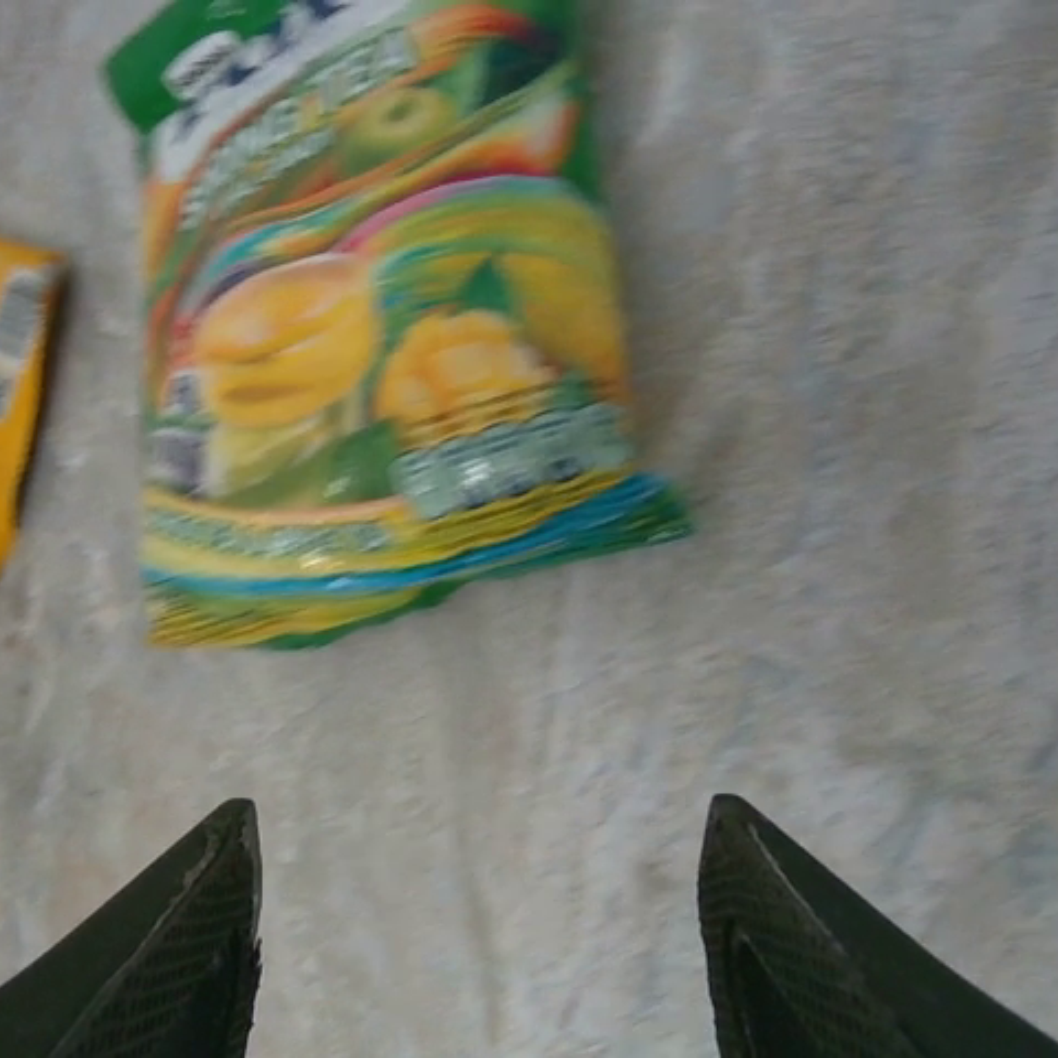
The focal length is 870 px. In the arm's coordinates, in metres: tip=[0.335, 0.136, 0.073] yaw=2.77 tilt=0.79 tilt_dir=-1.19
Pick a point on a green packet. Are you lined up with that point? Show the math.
Green packet: pixel (382, 329)
Going straight down, the gripper lands at: (695, 761)
Gap right in the picture ≈ -0.041 m
Gap up in the picture ≈ 0.075 m
Picture right, in the arm's axes = (cos(yaw), sin(yaw)) = (cos(2.77), sin(2.77)) = (-0.932, 0.363)
Picture up, in the arm's axes = (-sin(yaw), cos(yaw)) = (-0.363, -0.932)
Move = gap right × picture right + gap up × picture up = -0.041 × (-0.932, 0.363) + 0.075 × (-0.363, -0.932) = (0.011, -0.085) m
Goal = tip + move = (0.335, 0.136) + (0.011, -0.085) = (0.346, 0.051) m
Distance to move = √(0.011² + (-0.085)²) = 0.086 m
Lined up (within 0.02 m)? 0.086 ≥ 0.02, so no
